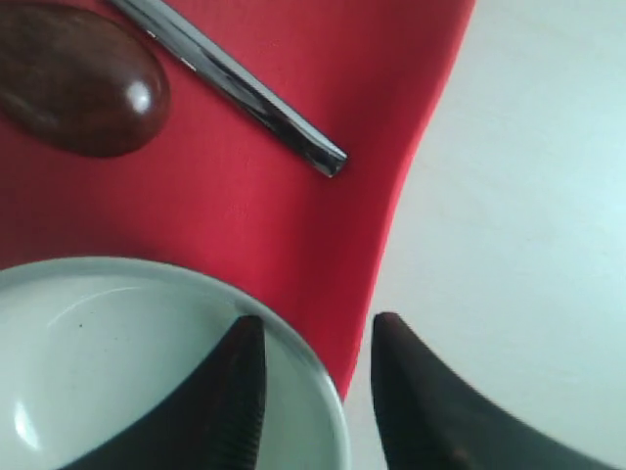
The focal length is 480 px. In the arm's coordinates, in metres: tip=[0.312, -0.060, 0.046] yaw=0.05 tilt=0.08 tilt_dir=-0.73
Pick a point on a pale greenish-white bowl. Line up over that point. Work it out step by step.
Pale greenish-white bowl: pixel (117, 372)
Going straight down, the gripper lands at: (305, 250)
Error right in the picture ~ -0.064 m
Error up in the picture ~ -0.038 m
Picture right, in the arm's axes = (cos(yaw), sin(yaw)) = (cos(0.05), sin(0.05)) = (0.999, 0.050)
Picture up, in the arm's axes = (-sin(yaw), cos(yaw)) = (-0.050, 0.999)
Move = error right * picture right + error up * picture up = -0.064 * (0.999, 0.050) + (-0.038) * (-0.050, 0.999) = (-0.062, -0.041) m
Target = tip + move = (0.312, -0.060) + (-0.062, -0.041) = (0.250, -0.101) m
Length of the move = sqrt((-0.062)**2 + (-0.041)**2) = 0.074 m
Already lined up (within 0.02 m)? 0.074 >= 0.02, so no
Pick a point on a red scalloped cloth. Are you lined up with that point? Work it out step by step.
Red scalloped cloth: pixel (245, 216)
Going straight down, the gripper lands at: (305, 250)
Error right in the picture ~ -0.021 m
Error up in the picture ~ 0.012 m
Picture right, in the arm's axes = (cos(yaw), sin(yaw)) = (cos(0.05), sin(0.05)) = (0.999, 0.050)
Picture up, in the arm's axes = (-sin(yaw), cos(yaw)) = (-0.050, 0.999)
Move = error right * picture right + error up * picture up = -0.021 * (0.999, 0.050) + 0.012 * (-0.050, 0.999) = (-0.022, 0.011) m
Target = tip + move = (0.312, -0.060) + (-0.022, 0.011) = (0.290, -0.049) m
Length of the move = sqrt((-0.022)**2 + 0.011**2) = 0.025 m
Lined up (within 0.02 m)? 0.025 >= 0.02, so no
